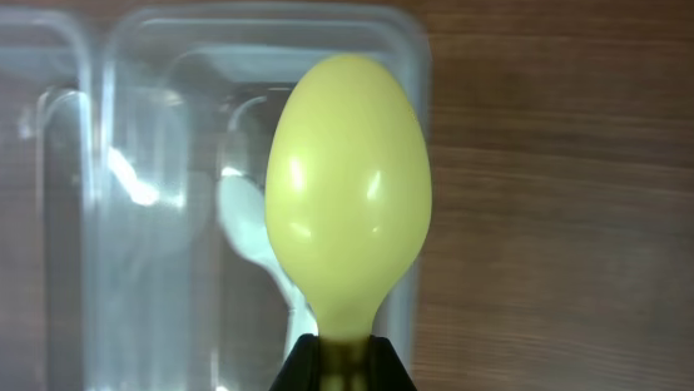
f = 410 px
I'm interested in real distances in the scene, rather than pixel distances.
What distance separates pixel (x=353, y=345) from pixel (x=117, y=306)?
~26.1 centimeters

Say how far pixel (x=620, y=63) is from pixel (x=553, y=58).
~3.8 centimeters

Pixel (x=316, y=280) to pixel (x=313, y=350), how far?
~1.4 centimeters

